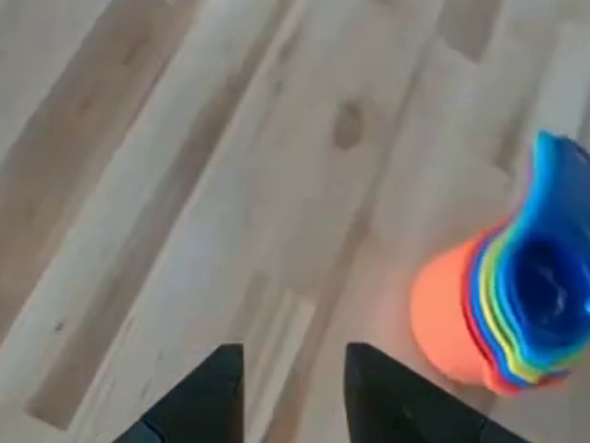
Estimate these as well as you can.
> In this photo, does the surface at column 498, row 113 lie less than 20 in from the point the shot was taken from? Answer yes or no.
Yes.
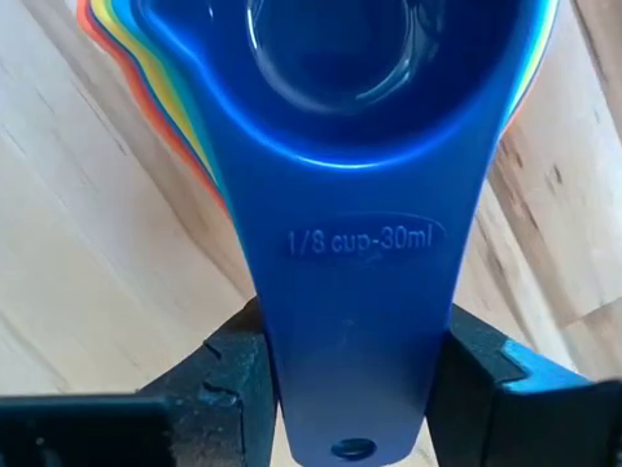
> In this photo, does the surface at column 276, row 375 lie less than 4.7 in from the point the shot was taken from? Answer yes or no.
Yes.
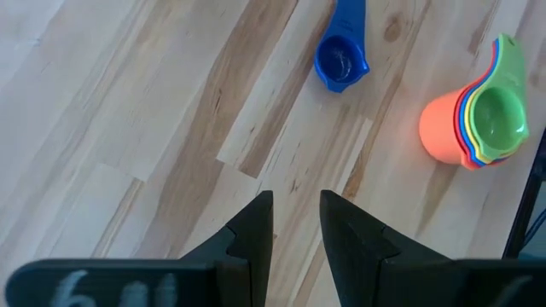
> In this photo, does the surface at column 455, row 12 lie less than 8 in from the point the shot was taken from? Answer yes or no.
No.
